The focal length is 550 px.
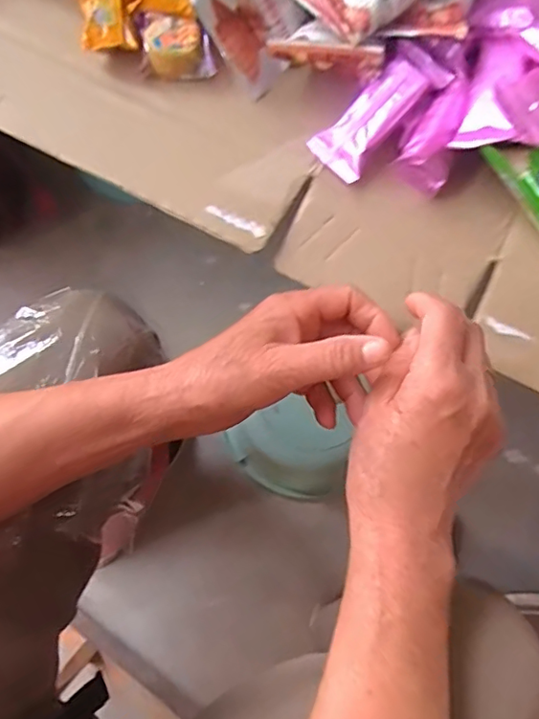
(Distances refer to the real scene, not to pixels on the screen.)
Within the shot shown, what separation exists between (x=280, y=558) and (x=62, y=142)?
1.894 feet

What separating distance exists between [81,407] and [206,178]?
0.726ft

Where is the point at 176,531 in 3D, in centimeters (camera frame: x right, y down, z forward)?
(-13.5, 24.7, 76.4)

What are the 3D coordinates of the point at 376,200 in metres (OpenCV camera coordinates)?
(0.074, -0.111, 0.394)

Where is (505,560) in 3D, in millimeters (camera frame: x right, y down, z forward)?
(324, 282, 766)

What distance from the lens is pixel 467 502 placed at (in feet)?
2.58

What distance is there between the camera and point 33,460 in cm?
29.2

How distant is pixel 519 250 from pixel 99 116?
1.069 ft

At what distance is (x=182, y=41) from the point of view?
40.1 cm

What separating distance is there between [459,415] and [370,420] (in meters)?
0.04

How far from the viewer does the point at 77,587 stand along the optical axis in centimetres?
42.1

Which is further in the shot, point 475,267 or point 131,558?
point 131,558

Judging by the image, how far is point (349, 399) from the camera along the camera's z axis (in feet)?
1.13

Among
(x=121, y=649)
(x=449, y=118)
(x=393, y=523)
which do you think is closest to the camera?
(x=393, y=523)

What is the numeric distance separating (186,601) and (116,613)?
0.10 m

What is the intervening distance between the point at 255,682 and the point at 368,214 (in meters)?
0.34

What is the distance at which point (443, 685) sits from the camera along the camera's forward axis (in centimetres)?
25.5

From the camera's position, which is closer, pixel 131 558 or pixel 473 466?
pixel 473 466

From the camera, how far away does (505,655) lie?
0.943 ft

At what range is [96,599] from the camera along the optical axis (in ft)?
2.39

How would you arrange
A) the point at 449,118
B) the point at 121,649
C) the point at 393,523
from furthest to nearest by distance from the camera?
the point at 121,649
the point at 449,118
the point at 393,523

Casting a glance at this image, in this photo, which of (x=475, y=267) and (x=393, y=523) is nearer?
(x=393, y=523)

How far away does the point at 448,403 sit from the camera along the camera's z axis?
0.27m
